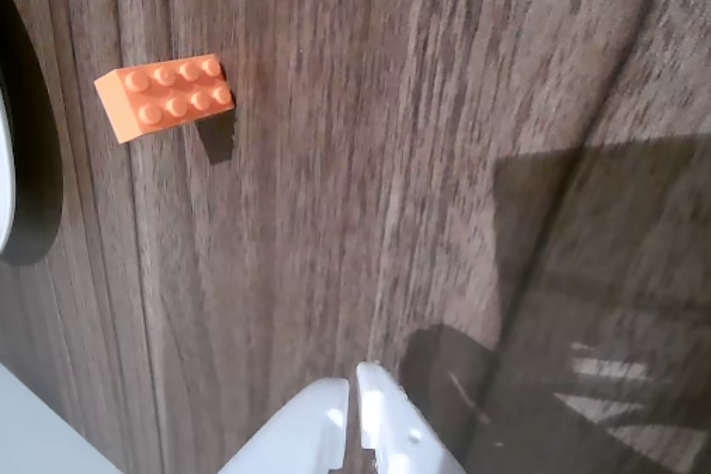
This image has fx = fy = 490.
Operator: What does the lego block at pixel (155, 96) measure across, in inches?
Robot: Approximately 0.6 in.
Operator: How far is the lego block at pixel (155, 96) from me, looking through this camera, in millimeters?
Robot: Close to 121 mm.
